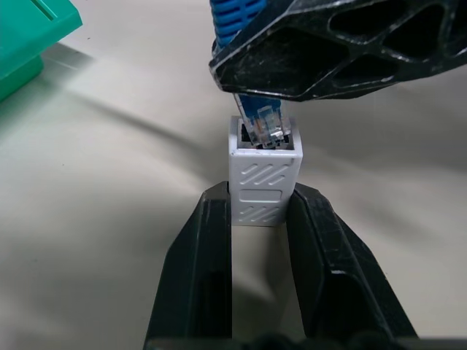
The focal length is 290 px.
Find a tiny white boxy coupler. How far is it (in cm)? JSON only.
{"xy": [263, 179], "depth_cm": 8.2}
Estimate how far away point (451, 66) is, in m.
0.057
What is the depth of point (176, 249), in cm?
6.7
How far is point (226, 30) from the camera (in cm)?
6.3
